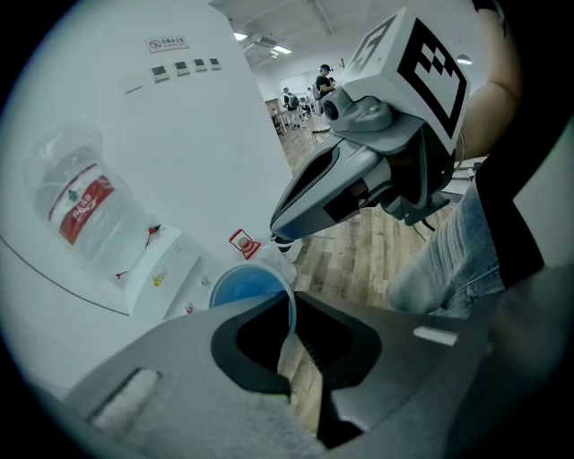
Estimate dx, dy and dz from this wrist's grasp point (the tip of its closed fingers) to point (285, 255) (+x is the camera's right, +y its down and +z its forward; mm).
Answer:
(-39, 164, 889)

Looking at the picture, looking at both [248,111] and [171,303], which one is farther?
[248,111]

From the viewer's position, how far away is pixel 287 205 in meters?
0.109

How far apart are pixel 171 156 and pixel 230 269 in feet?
2.272

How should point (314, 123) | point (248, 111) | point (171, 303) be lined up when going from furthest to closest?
point (314, 123), point (248, 111), point (171, 303)

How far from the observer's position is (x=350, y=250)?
3.354 ft

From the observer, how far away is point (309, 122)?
3627mm

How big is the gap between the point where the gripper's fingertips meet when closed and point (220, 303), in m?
0.078

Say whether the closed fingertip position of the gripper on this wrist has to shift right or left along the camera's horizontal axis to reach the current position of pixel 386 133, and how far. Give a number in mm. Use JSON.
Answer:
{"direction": "right", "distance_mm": 44}

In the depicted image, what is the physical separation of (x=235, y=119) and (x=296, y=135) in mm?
4042

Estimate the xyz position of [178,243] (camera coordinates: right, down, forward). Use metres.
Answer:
(-0.324, 0.048, 0.330)

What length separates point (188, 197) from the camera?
0.562 meters

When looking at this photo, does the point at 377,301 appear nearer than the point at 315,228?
No

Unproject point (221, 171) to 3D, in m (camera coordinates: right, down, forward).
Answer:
(-0.401, -0.329, 0.721)

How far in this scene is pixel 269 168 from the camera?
3.744 ft

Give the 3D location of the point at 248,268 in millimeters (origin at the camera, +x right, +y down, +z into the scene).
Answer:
(-38, 39, 119)

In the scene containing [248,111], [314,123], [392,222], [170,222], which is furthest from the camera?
[314,123]

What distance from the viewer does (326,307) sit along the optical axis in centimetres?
8.4

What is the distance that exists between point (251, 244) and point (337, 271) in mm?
652

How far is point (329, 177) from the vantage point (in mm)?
81

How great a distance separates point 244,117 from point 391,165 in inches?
44.42

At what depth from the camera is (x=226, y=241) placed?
0.781 meters

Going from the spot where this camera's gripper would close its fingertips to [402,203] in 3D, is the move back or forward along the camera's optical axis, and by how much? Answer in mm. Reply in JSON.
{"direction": "back", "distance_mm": 26}

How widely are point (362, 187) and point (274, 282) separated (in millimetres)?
111

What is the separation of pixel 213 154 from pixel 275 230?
0.801 metres

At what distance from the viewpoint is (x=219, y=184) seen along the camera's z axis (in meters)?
0.714

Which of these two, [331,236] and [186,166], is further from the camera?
[331,236]
